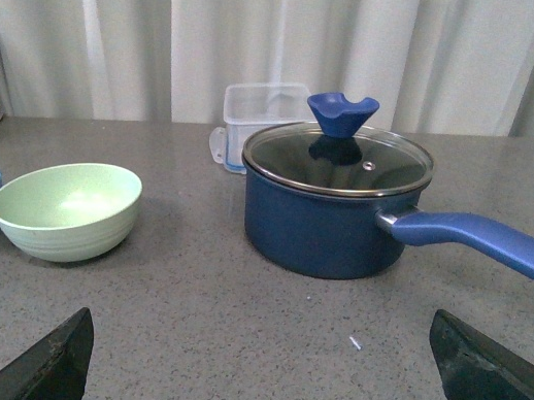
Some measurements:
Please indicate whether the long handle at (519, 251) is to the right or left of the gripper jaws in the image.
right
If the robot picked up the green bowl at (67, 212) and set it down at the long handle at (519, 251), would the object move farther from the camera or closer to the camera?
closer
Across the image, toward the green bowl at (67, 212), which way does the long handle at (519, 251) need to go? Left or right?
left
